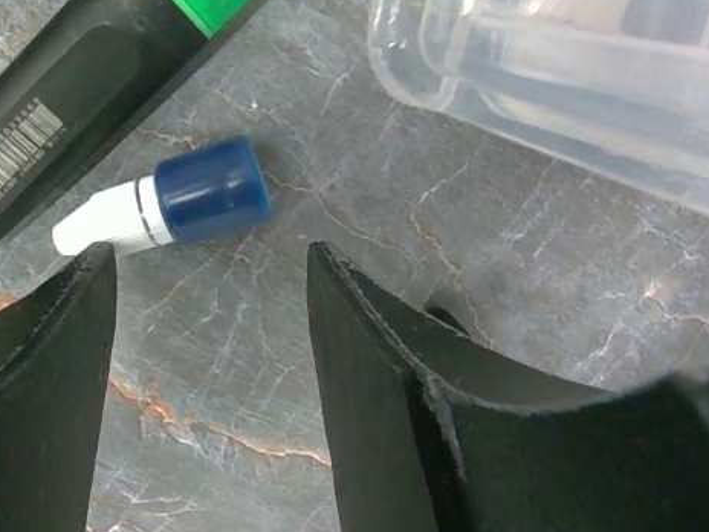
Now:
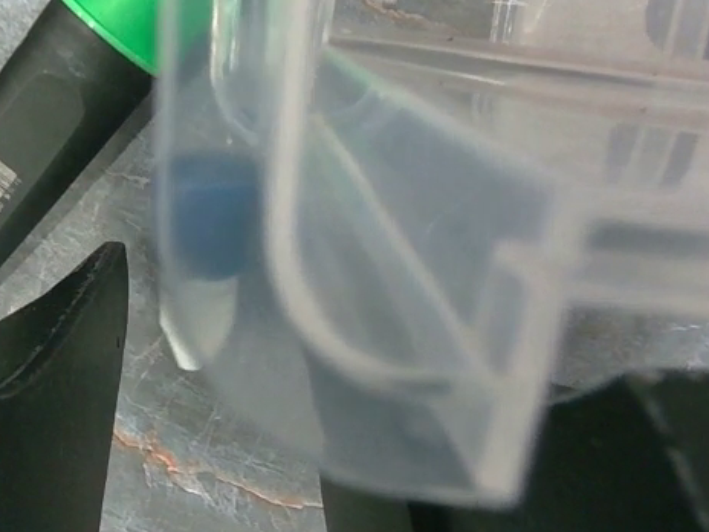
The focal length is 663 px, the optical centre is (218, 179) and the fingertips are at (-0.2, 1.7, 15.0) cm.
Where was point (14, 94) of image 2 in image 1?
[70, 42]
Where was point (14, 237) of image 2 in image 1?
[45, 188]
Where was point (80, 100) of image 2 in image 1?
[137, 54]
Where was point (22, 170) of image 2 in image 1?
[68, 119]
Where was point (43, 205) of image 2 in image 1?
[79, 156]
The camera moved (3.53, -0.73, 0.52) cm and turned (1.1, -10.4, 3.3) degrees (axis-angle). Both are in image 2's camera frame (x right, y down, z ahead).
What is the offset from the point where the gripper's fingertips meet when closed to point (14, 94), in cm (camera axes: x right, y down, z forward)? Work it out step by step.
Same point in image 1: (70, 42)
Lens distortion: small
With the camera's turn undone = (70, 42) rotated by (-1.1, 10.4, -3.3) degrees = (186, 63)
Parallax in x = 186 - 14 = 172 px
Pixels from centre = 186 - 218 = -32 px
Depth = (focal length * move right - pixels from centre * move ahead) / parallax = (663 * 3.53 - (-32) * 0.52) / 172 = (2340.39 - (-16.64)) / 172 = 2357.03 / 172 = 13.7 cm
Right of the camera = (x - centre x) * depth / focal length = (14 - 218) * 13.7 / 663 = -4.2 cm
Down from the camera = (y - centre y) * depth / focal length = (94 - 179) * 13.7 / 663 = -1.8 cm
From the fingertips = (right, down, depth) - fingertips = (-4.2, -1.8, 13.7) - (-0.2, 1.7, 15.0) = (-4.0, -3.5, -1.3) cm
Between the fingers? no
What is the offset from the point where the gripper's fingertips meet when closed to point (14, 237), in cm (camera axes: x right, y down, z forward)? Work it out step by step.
Same point in image 1: (45, 188)
Lens distortion: small
With the camera's turn undone = (45, 188) rotated by (-1.1, 10.4, -3.3) degrees = (170, 207)
Parallax in x = 170 - 14 = 156 px
Pixels from centre = 170 - 218 = -48 px
Depth = (focal length * move right - pixels from centre * move ahead) / parallax = (663 * 3.53 - (-48) * 0.52) / 156 = (2340.39 - (-24.96)) / 156 = 2365.35 / 156 = 15.2 cm
Right of the camera = (x - centre x) * depth / focal length = (14 - 218) * 15.2 / 663 = -4.7 cm
Down from the camera = (y - centre y) * depth / focal length = (237 - 179) * 15.2 / 663 = 1.3 cm
From the fingertips = (right, down, depth) - fingertips = (-4.7, 1.3, 15.2) - (-0.2, 1.7, 15.0) = (-4.5, -0.4, 0.2) cm
Between the fingers? maybe
